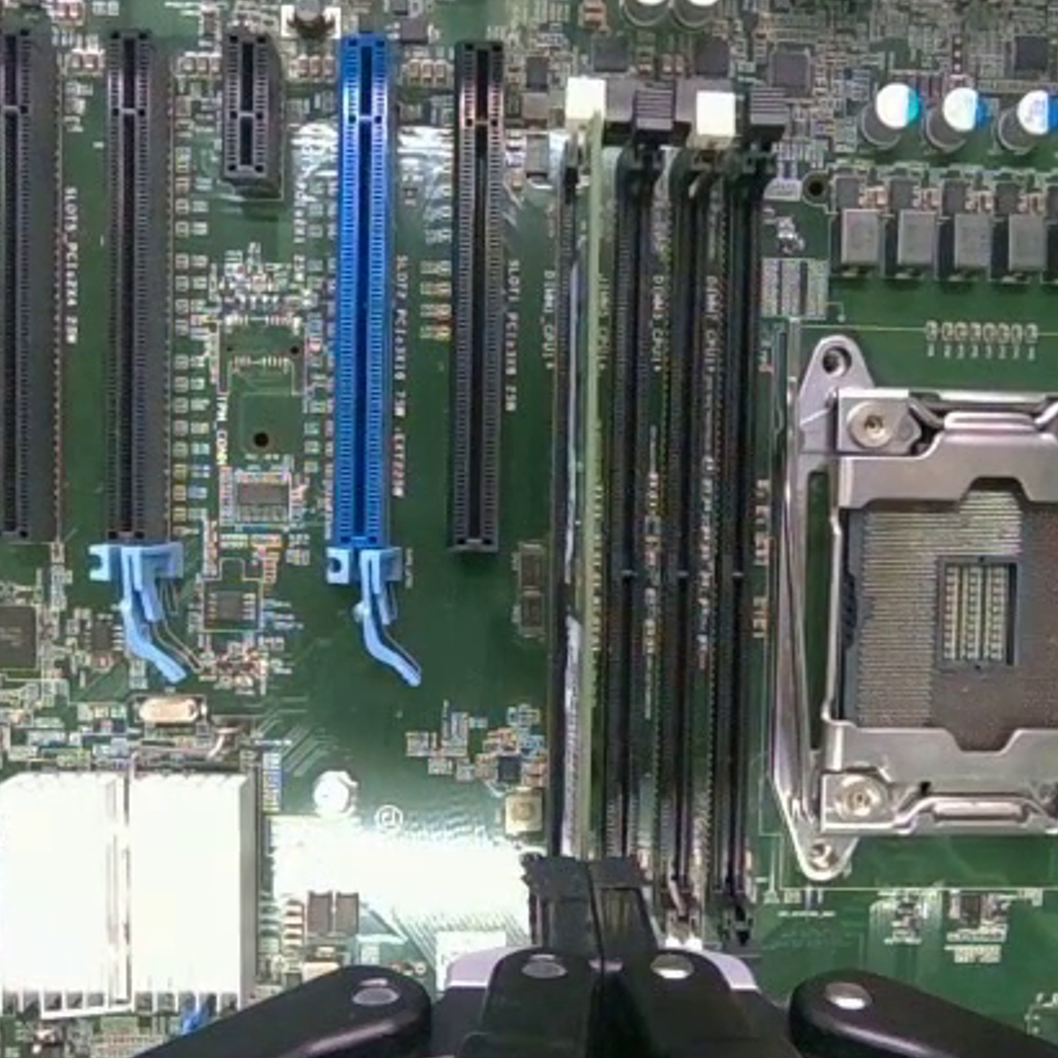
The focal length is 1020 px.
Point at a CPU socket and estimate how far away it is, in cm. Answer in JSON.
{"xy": [987, 664], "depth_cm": 19.3}
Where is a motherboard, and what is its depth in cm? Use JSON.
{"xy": [367, 427], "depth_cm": 18.4}
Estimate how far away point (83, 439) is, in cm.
18.7
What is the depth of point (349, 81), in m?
0.179
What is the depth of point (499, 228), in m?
0.187
